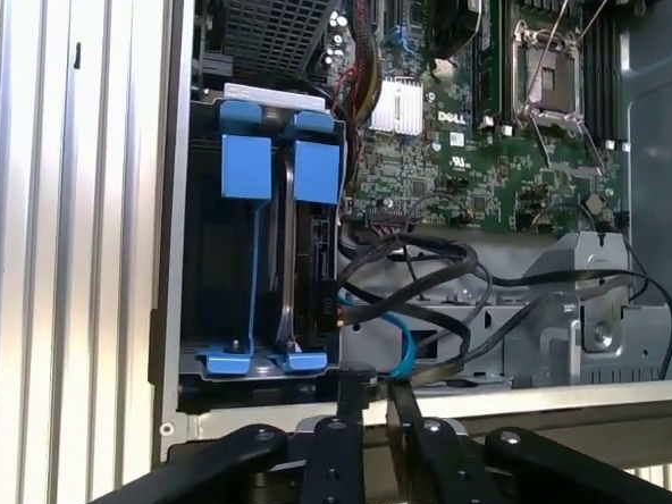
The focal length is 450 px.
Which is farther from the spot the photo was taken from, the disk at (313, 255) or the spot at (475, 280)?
spot at (475, 280)
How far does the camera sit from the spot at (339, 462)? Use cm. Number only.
9.1
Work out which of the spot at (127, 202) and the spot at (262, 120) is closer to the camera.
spot at (262, 120)
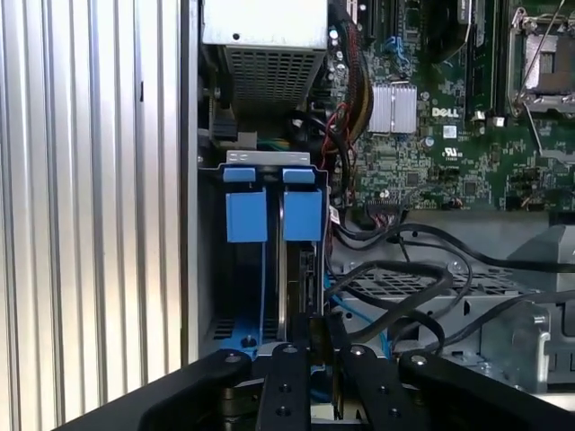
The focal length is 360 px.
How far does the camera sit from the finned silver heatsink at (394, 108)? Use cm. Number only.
32.0
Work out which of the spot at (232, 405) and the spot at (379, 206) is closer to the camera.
spot at (232, 405)
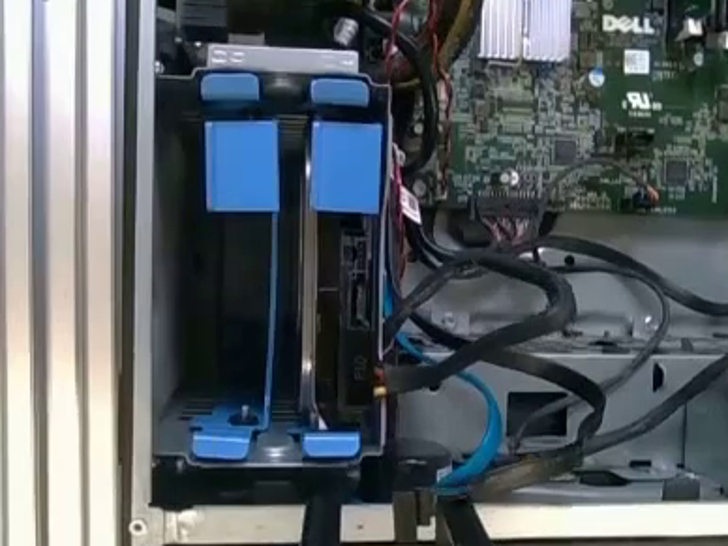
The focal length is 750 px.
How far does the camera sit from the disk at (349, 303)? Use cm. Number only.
22.3
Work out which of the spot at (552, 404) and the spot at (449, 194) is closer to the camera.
spot at (552, 404)
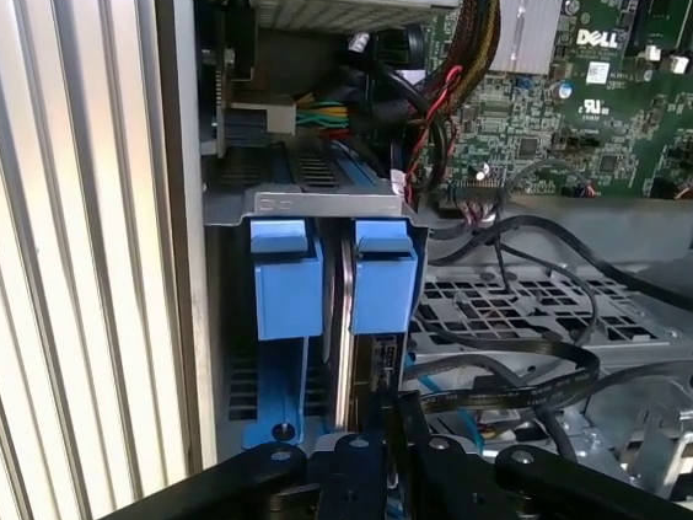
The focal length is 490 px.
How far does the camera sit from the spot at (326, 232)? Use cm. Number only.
16.1
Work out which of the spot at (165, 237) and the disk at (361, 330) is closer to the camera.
disk at (361, 330)
